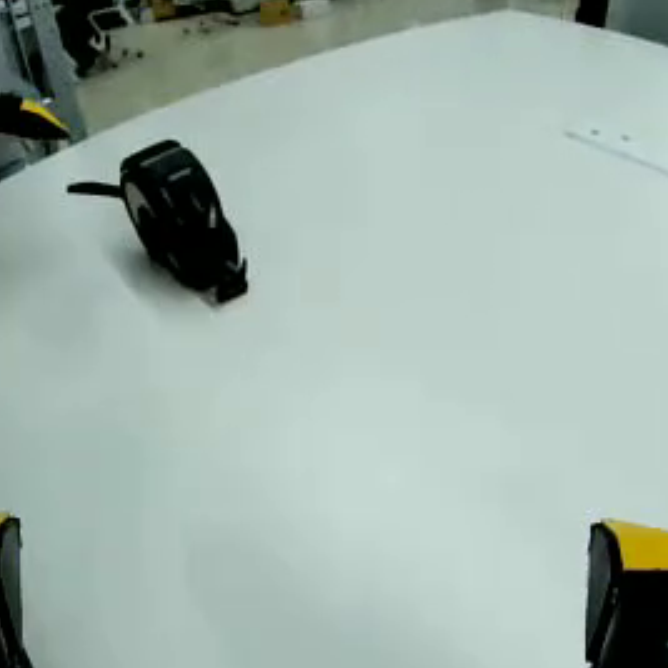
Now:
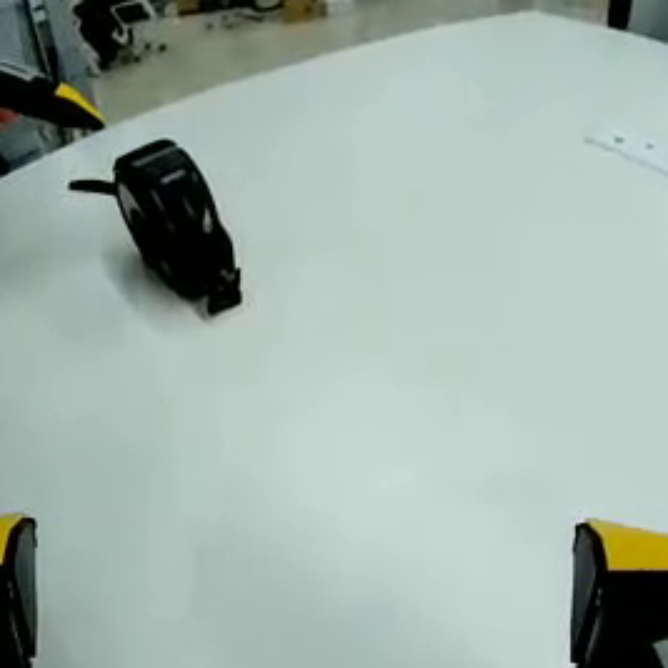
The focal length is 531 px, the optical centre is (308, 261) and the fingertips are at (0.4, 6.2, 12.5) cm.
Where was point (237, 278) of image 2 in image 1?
[243, 269]
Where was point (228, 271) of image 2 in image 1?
[234, 262]
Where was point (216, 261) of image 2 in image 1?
[222, 254]
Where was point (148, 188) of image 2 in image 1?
[157, 186]
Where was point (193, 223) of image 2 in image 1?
[201, 218]
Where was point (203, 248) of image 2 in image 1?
[209, 243]
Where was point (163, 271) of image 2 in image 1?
[171, 264]
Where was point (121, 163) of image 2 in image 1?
[129, 163]
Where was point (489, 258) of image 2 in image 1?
[480, 246]
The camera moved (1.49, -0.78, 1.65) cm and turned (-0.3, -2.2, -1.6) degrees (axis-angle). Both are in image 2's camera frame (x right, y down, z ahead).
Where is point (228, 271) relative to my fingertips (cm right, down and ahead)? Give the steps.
Same point in image 1: (234, 262)
Lens distortion: small
Without the rotation = (234, 262) rotated by (0.3, 2.2, 1.6) degrees = (255, 257)
Disparity in x = 255 − 228 = 27 px
Pixels from centre = 255 − 308 = -53 px
Depth = (focal length × move right − pixels from centre × move ahead) ÷ disparity = (531 × 1.49 − (-53) × 1.65) ÷ 27 = (791.19 − (-87.45)) ÷ 27 = 878.64 ÷ 27 = 32.5 cm
Right of the camera = (x − centre x) × depth ÷ focal length = (228 − 308) × 32.5 ÷ 531 = -4.9 cm
Down from the camera = (y − centre y) × depth ÷ focal length = (271 − 261) × 32.5 ÷ 531 = 0.6 cm
From the fingertips = (right, down, depth) − fingertips = (-4.9, 0.6, 32.5) − (0.4, 6.2, 12.5) = (-5.3, -5.6, 20.0) cm
Between the fingers? no
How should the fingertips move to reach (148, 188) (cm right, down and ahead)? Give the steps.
Same point in image 1: (157, 186)
Lens distortion: small
Without the rotation = (157, 186) rotated by (0.3, 2.2, 1.6) degrees = (181, 180)
Disparity in x = 181 − 148 = 33 px
Pixels from centre = 181 − 308 = -127 px
Depth = (focal length × move right − pixels from centre × move ahead) ÷ disparity = (531 × 1.49 − (-127) × 1.65) ÷ 33 = (791.19 − (-209.55)) ÷ 33 = 1000.74 ÷ 33 = 30.3 cm
Right of the camera ≈ -9.5 cm
Down from the camera ≈ -4.3 cm
From the fingertips = (right, down, depth) − fingertips = (-9.5, -4.3, 30.3) − (0.4, 6.2, 12.5) = (-9.9, -10.5, 17.8) cm
Between the fingers? no
